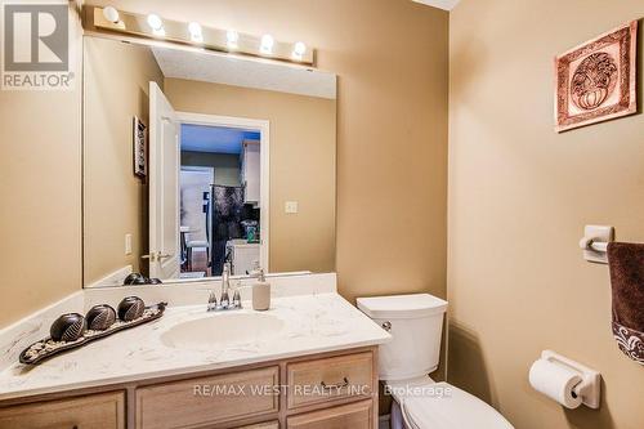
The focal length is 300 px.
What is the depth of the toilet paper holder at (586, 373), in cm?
103.6
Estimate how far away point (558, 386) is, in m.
1.077
